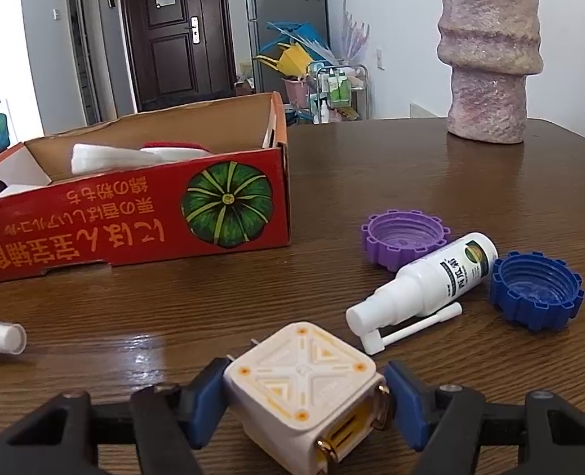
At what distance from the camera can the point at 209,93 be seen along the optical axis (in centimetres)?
444.9

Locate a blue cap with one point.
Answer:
(536, 289)

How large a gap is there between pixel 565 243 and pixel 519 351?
0.429 feet

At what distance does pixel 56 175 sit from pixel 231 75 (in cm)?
429.0

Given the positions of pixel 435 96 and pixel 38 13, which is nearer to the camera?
pixel 435 96

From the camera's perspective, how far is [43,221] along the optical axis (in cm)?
25.5

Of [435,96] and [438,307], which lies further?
[435,96]

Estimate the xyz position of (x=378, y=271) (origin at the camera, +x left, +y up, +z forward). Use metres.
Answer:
(-0.052, -0.020, 0.250)

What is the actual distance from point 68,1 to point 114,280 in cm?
363.1

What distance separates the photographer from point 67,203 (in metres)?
0.25

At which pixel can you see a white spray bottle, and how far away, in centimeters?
(430, 279), 19.6 centimeters

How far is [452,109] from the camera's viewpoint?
1.632 feet

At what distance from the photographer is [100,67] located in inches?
137.93

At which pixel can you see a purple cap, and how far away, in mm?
[406, 236], 252 mm

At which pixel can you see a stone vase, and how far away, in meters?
(490, 48), 0.407 meters

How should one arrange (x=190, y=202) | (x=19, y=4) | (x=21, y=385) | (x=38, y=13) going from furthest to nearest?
(x=38, y=13) > (x=19, y=4) > (x=190, y=202) > (x=21, y=385)

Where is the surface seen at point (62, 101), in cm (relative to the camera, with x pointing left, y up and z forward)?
(171.5, 104.2, 267.8)

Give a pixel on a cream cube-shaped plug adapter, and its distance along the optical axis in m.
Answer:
[301,380], 0.117 m

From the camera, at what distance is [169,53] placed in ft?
13.73

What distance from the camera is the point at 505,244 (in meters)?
0.26

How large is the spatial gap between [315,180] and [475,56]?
0.25 m

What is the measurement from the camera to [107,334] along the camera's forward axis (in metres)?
0.22
